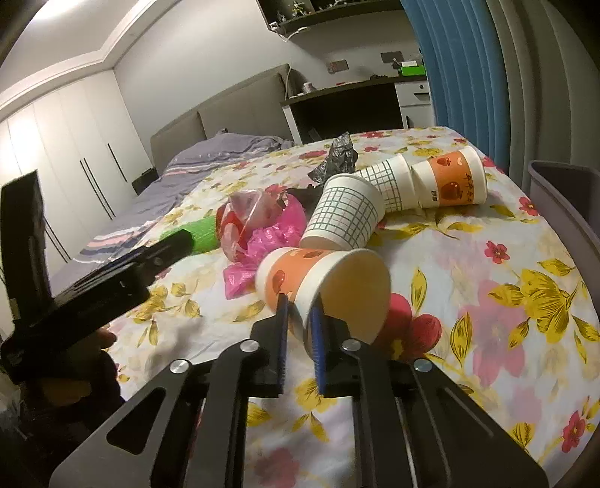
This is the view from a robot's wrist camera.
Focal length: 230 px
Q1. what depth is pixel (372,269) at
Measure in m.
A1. About 0.131 metres.

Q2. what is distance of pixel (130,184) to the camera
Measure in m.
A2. Approximately 2.254 metres.

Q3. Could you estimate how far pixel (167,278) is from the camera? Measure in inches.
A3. Roughly 11.9 inches.

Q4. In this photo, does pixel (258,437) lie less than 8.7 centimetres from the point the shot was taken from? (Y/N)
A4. N

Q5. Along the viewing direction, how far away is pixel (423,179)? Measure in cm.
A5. Maybe 21.1 centimetres.

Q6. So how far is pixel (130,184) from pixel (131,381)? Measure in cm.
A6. Around 296.5 centimetres.

